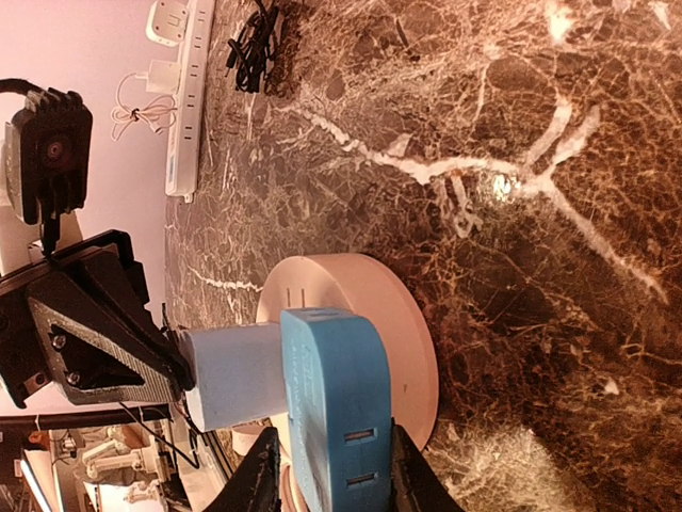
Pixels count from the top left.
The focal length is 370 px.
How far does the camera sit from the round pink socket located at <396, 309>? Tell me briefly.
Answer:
Estimated at 12.5 cm.
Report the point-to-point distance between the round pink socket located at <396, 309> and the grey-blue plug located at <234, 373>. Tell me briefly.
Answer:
That's roughly 6.8 cm.
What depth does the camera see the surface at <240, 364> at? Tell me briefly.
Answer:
Around 13.9 cm.
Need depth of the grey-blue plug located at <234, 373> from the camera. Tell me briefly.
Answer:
Roughly 13.7 cm.
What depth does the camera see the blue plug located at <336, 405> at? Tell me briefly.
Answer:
7.8 cm from the camera.
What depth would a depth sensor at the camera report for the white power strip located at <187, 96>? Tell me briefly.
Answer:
About 40.0 cm from the camera.
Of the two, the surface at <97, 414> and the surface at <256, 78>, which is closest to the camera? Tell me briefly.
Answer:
The surface at <256, 78>, I think.
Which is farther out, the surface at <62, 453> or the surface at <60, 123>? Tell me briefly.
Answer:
I'd go with the surface at <62, 453>.
